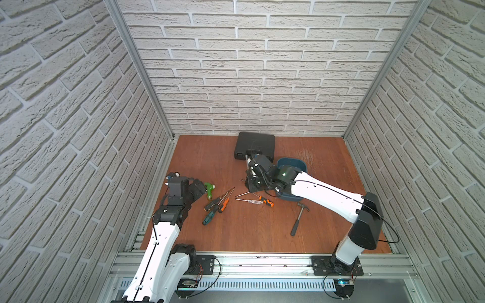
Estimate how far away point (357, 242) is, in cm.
48.9
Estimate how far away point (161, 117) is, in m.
1.118
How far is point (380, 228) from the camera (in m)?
0.478
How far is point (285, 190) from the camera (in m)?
0.564
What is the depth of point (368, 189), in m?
1.040
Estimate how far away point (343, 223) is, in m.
0.870
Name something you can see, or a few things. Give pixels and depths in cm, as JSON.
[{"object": "clear handle screwdriver", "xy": [259, 202], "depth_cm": 92.3}, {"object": "claw hammer black handle", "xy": [293, 231], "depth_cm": 84.4}, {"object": "black plastic tool case", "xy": [245, 141], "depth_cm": 116.4}]
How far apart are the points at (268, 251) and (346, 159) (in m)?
0.714
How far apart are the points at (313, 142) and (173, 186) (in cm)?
93.1
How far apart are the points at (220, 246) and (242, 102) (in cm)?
76.4
